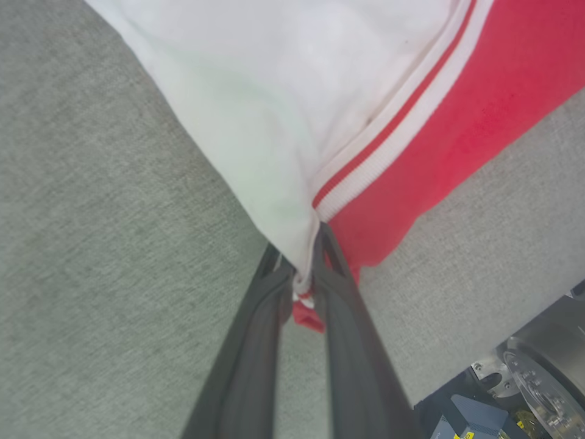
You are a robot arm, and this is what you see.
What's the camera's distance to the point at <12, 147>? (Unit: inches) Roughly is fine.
Close to 4 inches.

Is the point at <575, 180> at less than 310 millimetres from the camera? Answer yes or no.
Yes.

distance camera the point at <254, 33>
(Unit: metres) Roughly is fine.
Depth: 0.10 metres.

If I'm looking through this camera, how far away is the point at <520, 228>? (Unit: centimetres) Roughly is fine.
It's 13 centimetres away.

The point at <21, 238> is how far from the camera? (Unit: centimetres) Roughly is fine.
Somewhere near 11 centimetres.

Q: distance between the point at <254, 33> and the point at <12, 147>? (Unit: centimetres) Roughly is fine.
About 9 centimetres.

